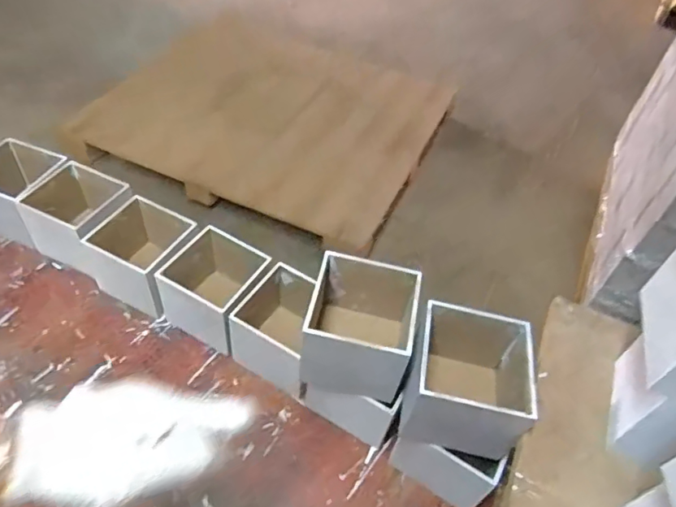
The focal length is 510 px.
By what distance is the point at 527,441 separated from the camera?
50.0cm

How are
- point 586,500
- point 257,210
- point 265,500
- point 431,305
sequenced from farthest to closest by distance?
point 257,210 > point 265,500 > point 431,305 > point 586,500

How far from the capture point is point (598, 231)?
1552 millimetres

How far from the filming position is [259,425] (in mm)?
663

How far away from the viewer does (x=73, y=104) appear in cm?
198.7

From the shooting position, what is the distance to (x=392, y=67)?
2283 millimetres

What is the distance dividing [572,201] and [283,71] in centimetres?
113.1

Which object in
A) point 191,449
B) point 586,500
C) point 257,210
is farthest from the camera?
point 257,210

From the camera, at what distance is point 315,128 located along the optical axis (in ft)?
5.788

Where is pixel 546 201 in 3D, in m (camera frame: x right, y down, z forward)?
(0.705, -0.175, 1.734)

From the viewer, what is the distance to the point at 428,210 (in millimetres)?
1693

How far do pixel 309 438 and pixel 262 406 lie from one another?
0.074 meters

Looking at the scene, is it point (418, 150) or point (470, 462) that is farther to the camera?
point (418, 150)

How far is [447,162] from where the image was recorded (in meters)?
1.741

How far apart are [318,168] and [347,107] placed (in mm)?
400

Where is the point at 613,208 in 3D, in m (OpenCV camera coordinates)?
(0.823, -0.135, 1.535)

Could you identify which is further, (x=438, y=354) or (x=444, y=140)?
(x=444, y=140)

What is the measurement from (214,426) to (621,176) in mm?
1605

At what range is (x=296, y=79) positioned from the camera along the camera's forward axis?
190.8 centimetres

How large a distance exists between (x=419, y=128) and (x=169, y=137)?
0.878 meters

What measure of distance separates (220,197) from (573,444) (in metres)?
1.292

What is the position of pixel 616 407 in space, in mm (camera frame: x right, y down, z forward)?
(282, 156, 520)
